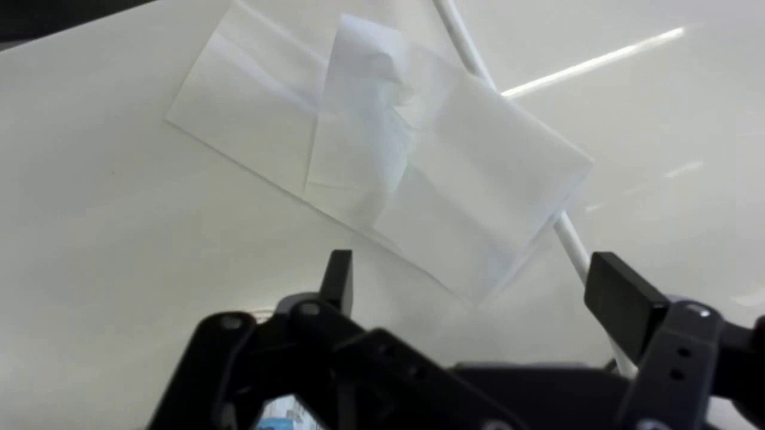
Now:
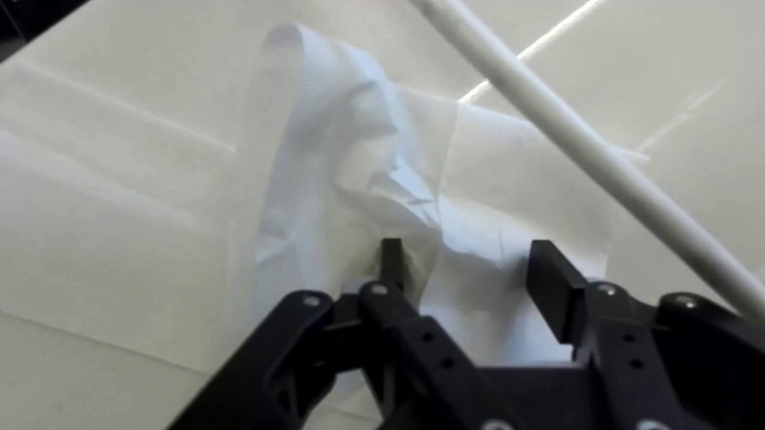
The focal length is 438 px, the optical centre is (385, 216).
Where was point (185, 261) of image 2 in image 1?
[277, 122]
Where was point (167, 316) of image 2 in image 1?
[257, 150]
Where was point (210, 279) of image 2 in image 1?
[287, 137]
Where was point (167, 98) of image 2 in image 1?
[298, 27]
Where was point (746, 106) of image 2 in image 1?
[625, 142]
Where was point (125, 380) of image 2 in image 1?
[223, 179]
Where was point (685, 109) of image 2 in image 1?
[587, 131]
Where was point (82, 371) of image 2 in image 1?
[201, 165]
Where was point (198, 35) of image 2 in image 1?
out of view
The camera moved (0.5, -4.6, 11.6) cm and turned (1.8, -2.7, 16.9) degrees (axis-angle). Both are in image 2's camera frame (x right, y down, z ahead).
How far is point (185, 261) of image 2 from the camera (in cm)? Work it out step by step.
In image 1: (277, 122)
Lens distortion: small
Corrected for the turn = (277, 122) rotated by (-1.8, 2.7, -16.9) degrees = (279, 169)
Disparity in x = 279 - 185 = 94 px
Pixels from centre = 279 - 385 = -106 px
Depth = (focal length · move right - pixels from centre · move ahead) / disparity = (438 · 0.5 - (-106) · 11.6) / 94 = (219 - (-1229.6)) / 94 = 1448.6 / 94 = 15.4 cm
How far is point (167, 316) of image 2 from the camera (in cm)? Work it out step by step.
In image 1: (257, 150)
Lens distortion: small
Corrected for the turn = (257, 150) rotated by (-1.8, 2.7, -16.9) degrees = (268, 201)
Disparity in y = 201 - 316 = -115 px
Pixels from centre = 201 - 216 = -15 px
Depth = (focal length · move down - pixels from centre · move ahead) / disparity = (438 · (-4.6) - (-15) · 11.6) / (-115) = (-2014.8 - (-174)) / (-115) = -1840.8 / (-115) = 16.0 cm
